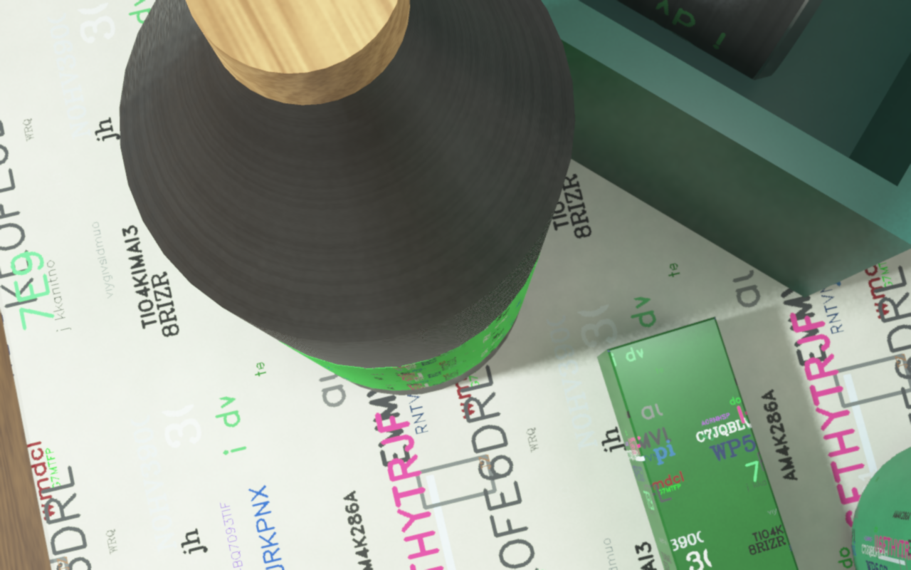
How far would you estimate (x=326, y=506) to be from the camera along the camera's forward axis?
0.474 metres

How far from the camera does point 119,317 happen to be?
1.586 feet

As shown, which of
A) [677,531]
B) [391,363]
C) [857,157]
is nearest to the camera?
[391,363]

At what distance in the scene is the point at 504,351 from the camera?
480 mm

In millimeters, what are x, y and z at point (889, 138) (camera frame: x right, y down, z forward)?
(140, -47, 424)

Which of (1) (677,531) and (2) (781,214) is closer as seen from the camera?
(2) (781,214)

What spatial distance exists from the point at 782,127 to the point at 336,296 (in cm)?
17.9

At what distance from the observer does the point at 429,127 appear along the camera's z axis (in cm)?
21.0

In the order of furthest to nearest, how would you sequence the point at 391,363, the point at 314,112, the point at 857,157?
the point at 857,157 > the point at 391,363 > the point at 314,112

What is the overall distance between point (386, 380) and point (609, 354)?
98 millimetres

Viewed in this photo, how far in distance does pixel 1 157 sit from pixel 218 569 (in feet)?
0.567

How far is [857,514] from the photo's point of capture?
463mm

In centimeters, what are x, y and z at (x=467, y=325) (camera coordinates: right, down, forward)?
(0.3, 0.9, 28.8)

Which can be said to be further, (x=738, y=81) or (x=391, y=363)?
(x=738, y=81)

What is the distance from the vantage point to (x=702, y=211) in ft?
1.484

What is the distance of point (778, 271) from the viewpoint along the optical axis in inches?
18.44

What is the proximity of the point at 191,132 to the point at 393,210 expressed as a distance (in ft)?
0.117

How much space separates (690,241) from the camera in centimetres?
48.5

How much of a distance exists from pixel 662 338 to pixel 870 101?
0.128 m

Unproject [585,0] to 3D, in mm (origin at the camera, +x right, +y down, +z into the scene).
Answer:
(49, -107, 494)

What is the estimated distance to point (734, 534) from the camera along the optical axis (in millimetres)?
435

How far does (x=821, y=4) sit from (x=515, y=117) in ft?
0.985
